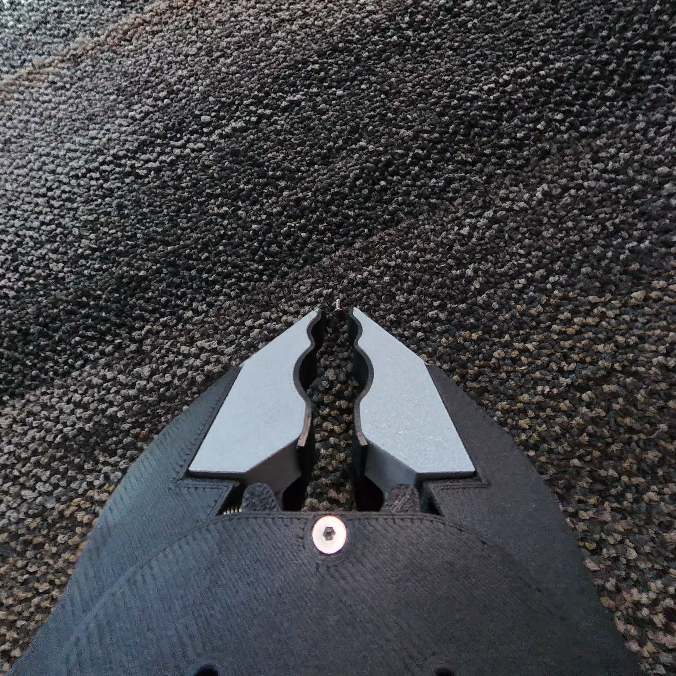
[request] Tell me if the tiny metal screw at (x=338, y=306) is nearer to the camera than 0.082m.
[reply] No
[request] Is it the point at (x=435, y=394) or the point at (x=275, y=260) that's farther from the camera?
[reply] The more distant is the point at (x=275, y=260).
[request] Work out which of the point at (x=574, y=518) and the point at (x=196, y=465) is closer to the camera.
[reply] The point at (x=196, y=465) is closest.
[request] Let me know the depth of the point at (x=445, y=183).
[reply] The camera is 0.160m from the point at (x=445, y=183).
[request] which of the point at (x=632, y=142) and the point at (x=34, y=274) does the camera see from farther away
[reply] Looks like the point at (x=34, y=274).
[request] how far apart the point at (x=445, y=183) and the tiny metal screw at (x=338, y=306)
[reply] I'd say 0.093m.
